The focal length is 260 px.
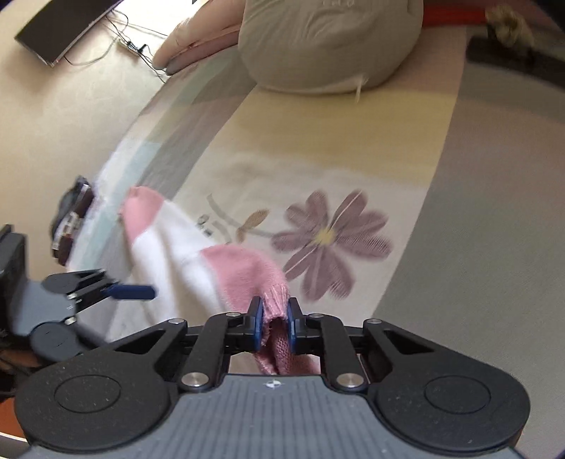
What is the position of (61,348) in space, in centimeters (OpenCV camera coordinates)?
(-15.6, 7.8, 13.4)

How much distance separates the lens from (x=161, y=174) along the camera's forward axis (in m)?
0.467

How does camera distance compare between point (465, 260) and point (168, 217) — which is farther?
point (168, 217)

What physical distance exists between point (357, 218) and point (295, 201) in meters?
0.070

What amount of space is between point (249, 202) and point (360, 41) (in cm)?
22.7

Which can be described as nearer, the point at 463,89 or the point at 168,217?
the point at 463,89

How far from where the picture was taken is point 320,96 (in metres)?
0.299

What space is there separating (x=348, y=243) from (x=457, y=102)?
0.613 ft

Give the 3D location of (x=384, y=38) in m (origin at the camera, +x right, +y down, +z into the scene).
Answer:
(0.121, -0.224, 0.204)

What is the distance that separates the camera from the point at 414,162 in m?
0.196

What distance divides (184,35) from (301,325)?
3.148 ft

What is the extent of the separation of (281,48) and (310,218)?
0.819ft

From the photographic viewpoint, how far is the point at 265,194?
0.283 metres

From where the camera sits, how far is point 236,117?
39.2 centimetres

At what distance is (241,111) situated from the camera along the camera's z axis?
39.3 cm

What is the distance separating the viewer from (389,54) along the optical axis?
0.714 feet

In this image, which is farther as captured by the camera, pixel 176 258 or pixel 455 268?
pixel 176 258

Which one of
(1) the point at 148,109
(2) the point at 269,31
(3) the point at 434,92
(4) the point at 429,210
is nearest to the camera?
(4) the point at 429,210

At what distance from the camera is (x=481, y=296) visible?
5.13 inches

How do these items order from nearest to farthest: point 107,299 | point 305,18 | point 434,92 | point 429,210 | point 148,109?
point 429,210 → point 434,92 → point 305,18 → point 107,299 → point 148,109

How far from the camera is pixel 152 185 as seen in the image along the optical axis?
47.3cm

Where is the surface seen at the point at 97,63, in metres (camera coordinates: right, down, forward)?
(-1.161, -1.177, 1.127)

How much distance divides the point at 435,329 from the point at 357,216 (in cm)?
11.1
